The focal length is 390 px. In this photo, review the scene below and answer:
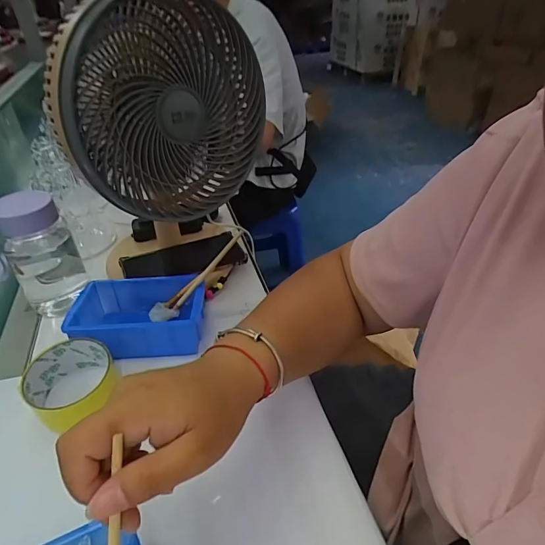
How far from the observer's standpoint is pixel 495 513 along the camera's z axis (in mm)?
229

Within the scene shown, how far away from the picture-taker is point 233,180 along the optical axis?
480 mm

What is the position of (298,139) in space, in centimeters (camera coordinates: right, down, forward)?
(7.7, -39.0, 116.2)

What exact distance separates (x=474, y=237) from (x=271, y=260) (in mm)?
1641

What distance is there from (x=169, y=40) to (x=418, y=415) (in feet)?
1.307

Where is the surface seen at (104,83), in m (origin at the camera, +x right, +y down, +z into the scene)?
(-0.151, -0.170, 0.355)

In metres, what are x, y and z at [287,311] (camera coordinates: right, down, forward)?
(0.013, 0.034, 0.338)

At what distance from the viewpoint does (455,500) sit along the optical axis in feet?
0.850

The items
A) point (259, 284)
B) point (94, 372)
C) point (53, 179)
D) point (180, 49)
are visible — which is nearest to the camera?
point (180, 49)

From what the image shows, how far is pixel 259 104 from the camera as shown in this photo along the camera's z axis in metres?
0.467

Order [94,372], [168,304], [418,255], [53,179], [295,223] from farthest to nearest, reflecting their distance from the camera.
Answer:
[295,223], [53,179], [168,304], [94,372], [418,255]

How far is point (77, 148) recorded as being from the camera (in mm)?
348

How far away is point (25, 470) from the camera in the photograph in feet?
1.290

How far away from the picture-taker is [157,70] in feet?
1.235

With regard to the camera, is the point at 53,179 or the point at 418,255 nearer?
the point at 418,255

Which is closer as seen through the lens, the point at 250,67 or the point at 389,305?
the point at 389,305

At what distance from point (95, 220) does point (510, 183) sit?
0.640 m

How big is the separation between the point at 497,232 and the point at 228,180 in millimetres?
310

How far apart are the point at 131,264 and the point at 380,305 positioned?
0.379 metres

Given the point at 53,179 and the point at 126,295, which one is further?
the point at 53,179

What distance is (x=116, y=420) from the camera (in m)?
0.201

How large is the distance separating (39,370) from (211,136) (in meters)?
0.306

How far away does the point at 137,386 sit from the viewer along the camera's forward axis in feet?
0.722
